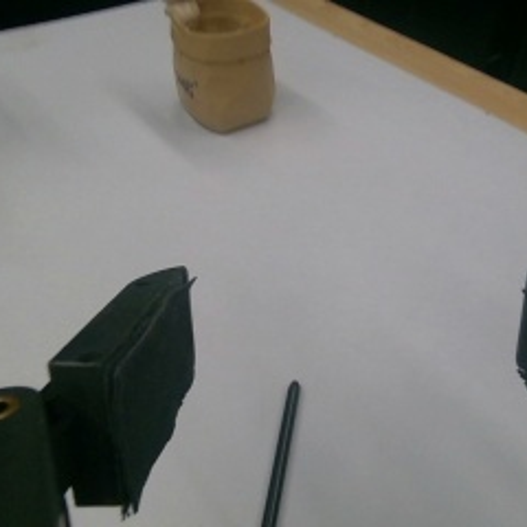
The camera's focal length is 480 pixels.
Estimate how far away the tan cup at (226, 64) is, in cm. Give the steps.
Real size: about 7.2 cm
Edges: (174, 68), (270, 61)
Size in the image = sqrt((270 - 174)^2 + (68 - 61)^2) = 96 px
Depth = focal length * real size / size in the image = 480 * 7.2 / 96 = 36.0 cm
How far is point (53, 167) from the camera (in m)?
0.337
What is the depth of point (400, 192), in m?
0.334
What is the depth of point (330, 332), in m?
0.251
